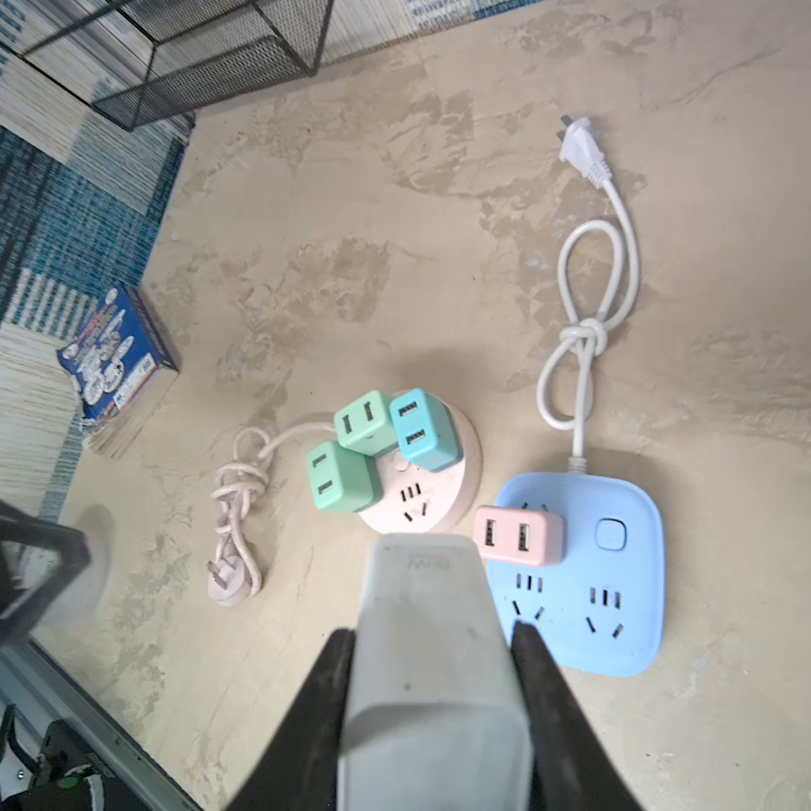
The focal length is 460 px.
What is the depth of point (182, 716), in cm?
40.8
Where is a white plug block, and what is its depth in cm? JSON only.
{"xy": [436, 747], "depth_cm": 6.7}
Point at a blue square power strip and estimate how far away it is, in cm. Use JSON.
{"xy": [594, 601], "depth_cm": 25.0}
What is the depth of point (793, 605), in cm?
23.4
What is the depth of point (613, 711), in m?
0.26
